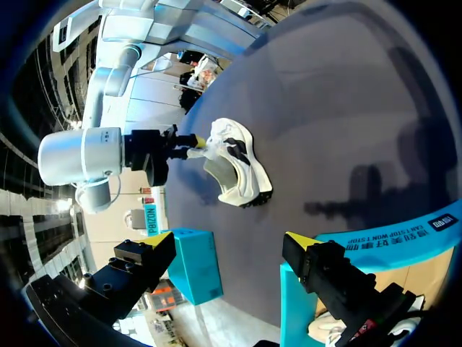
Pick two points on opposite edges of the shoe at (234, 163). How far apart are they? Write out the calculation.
True size ≈ 12.3 cm
Edge pixels: (209, 174), (254, 156)
Apparent size = √((254 - 209)² + (174 - 156)²) = 48 px
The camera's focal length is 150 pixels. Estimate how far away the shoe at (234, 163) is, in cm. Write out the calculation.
Depth = focal length × true size / apparent size = 150 × 12.3 / 48 = 38.4 cm
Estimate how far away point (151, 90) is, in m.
2.19
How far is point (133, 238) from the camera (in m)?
1.99
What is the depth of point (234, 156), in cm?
35.6
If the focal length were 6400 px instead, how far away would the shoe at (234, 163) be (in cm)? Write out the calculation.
Depth = focal length × true size / apparent size = 6400 × 12.3 / 48 = 1640.0 cm
